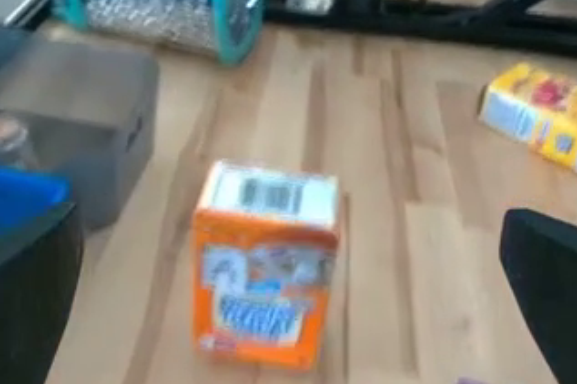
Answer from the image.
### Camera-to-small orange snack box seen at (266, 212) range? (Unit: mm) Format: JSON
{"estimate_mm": 286}

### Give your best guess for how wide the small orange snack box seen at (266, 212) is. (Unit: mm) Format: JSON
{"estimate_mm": 70}

